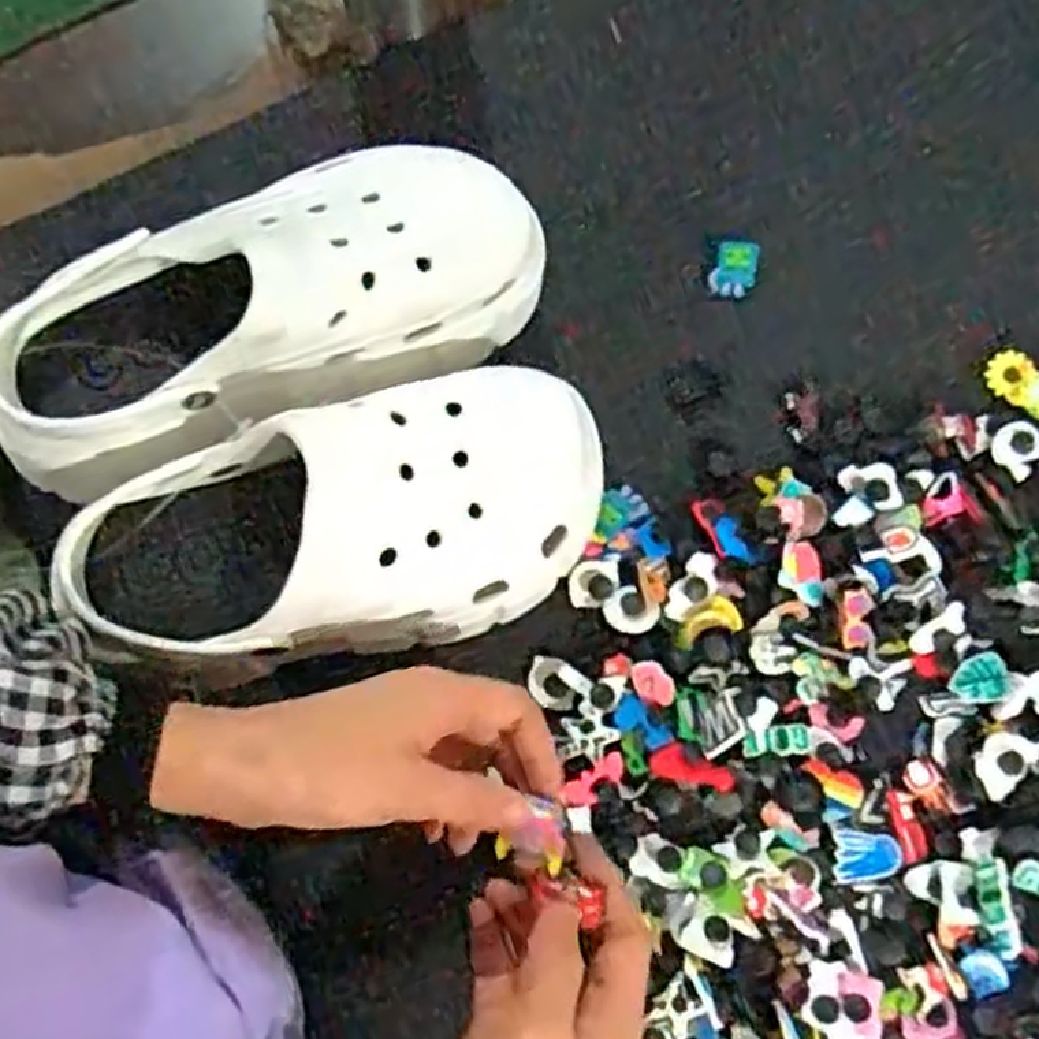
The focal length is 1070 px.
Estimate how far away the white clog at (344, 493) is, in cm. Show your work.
Edges: (52, 601), (605, 469)
Real size ≈ 25.0 cm
Apparent size = sqrt((605 - 52)^2 + (601 - 469)^2) = 569 px
Distance = focal length * real size / apparent size = 1070 * 25.0 / 569 = 47.0 cm
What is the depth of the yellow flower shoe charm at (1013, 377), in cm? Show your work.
Edges: (1022, 351), (996, 398)
Real size ≈ 2.6 cm
Apparent size = sqrt((1022 - 996)^2 + (398 - 351)^2) = 54 px
Distance = focal length * real size / apparent size = 1070 * 2.6 / 54 = 51.5 cm
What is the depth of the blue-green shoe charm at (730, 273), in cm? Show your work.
Edges: (733, 238), (733, 300)
Real size ≈ 3.2 cm
Apparent size = 300 - 238 = 62 px
Distance = focal length * real size / apparent size = 1070 * 3.2 / 62 = 55.2 cm
